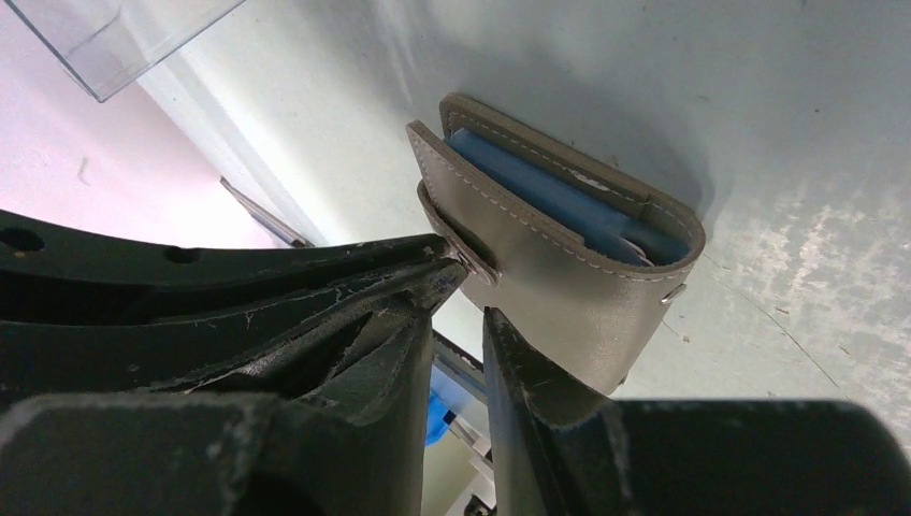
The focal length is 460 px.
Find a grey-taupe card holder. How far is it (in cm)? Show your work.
Location: (583, 301)
Edge pixels: (413, 147), (664, 314)
Apparent span = sqrt((664 - 413)**2 + (314 - 147)**2) = 301 px
Actual span ~ 7.5 cm
Distance from the camera = focal length * actual span / apparent span = 460 * 7.5 / 301 = 11.5 cm
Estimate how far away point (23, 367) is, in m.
0.08
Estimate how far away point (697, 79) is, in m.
0.07
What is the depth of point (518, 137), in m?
0.11
